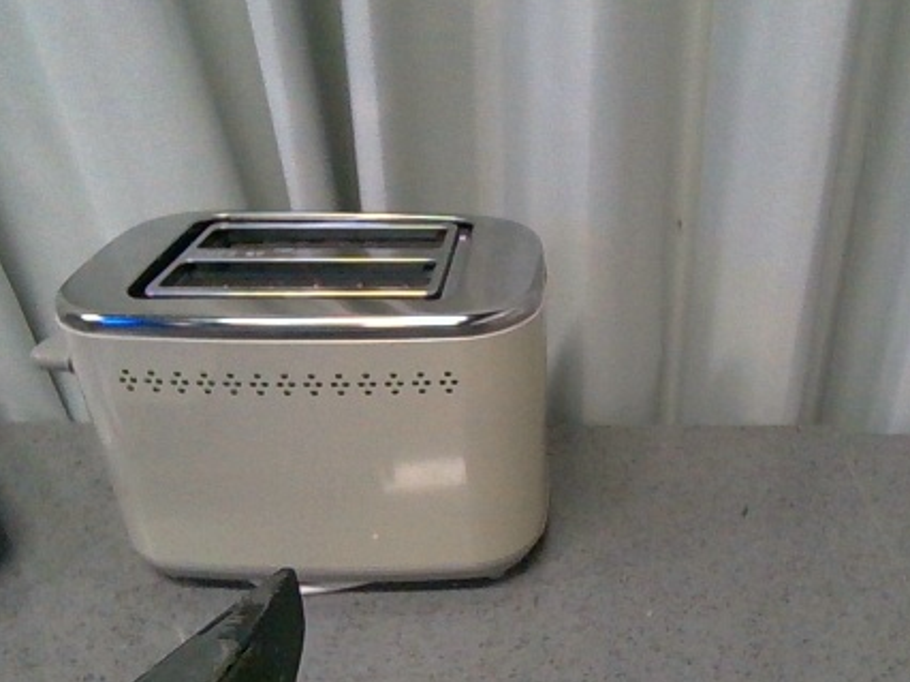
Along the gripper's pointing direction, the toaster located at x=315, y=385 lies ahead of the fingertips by 29.0 cm.
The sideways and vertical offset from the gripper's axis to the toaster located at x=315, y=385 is 13.2 cm left and 13.4 cm down.
